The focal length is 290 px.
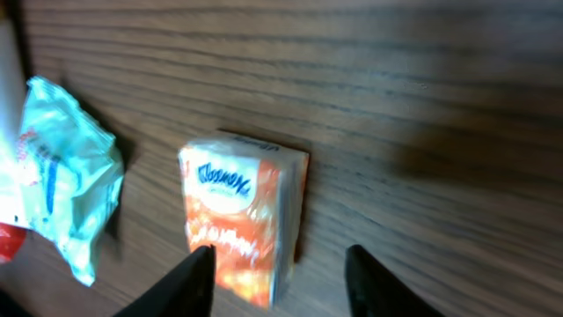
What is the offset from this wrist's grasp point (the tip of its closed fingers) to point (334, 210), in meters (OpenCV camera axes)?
(0.026, -0.010, 0.036)

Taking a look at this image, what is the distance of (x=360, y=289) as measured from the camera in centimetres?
7.8

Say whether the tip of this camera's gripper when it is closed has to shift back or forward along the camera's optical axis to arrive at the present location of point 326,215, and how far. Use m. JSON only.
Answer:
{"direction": "forward", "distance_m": 0.039}

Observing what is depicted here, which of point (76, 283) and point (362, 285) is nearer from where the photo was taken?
point (362, 285)

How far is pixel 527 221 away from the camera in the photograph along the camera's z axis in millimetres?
99

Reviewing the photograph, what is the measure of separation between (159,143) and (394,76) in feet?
0.433

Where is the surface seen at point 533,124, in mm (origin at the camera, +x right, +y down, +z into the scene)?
(80, -10, 89)

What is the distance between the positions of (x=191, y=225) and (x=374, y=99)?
100 millimetres

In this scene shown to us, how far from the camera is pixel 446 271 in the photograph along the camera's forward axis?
11.7 centimetres

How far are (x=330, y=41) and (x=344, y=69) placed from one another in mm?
12

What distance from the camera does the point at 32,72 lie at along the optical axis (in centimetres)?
20.3

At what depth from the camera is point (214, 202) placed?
0.122 meters

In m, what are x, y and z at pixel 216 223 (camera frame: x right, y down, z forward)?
(-0.027, 0.029, 0.125)

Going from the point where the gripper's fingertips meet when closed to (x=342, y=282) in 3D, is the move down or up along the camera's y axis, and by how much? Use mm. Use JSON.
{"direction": "down", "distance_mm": 28}

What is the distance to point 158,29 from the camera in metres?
0.141

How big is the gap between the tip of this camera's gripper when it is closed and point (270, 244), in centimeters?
2.3

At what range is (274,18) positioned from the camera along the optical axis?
4.49 inches

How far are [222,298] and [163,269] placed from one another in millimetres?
54

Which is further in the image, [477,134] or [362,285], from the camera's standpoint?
[477,134]

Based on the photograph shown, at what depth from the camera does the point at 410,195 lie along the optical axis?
0.372 ft

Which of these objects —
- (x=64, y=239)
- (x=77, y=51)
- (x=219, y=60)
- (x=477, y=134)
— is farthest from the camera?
(x=64, y=239)

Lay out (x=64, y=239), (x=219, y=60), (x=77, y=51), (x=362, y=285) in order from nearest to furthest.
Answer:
1. (x=362, y=285)
2. (x=219, y=60)
3. (x=77, y=51)
4. (x=64, y=239)

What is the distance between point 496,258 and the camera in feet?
0.351

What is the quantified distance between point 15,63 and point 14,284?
1.226 feet

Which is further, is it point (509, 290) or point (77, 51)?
point (77, 51)

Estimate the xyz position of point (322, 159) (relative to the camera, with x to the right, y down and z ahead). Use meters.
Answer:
(0.019, 0.001, 0.125)

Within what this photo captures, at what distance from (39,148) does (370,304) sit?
201mm
